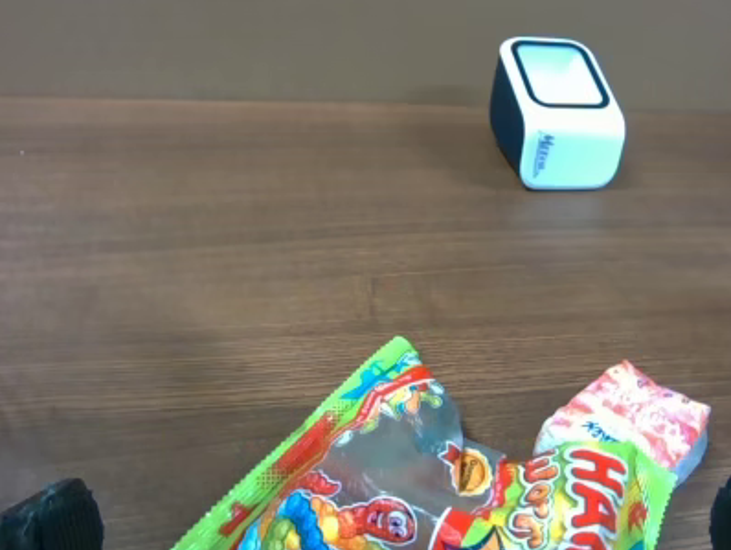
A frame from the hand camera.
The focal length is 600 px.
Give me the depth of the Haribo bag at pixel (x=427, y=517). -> 7.9in.
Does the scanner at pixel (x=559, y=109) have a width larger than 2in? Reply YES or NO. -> YES.
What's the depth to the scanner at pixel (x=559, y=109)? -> 18.6in.
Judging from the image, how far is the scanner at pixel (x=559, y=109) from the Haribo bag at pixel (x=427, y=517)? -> 14.5in.
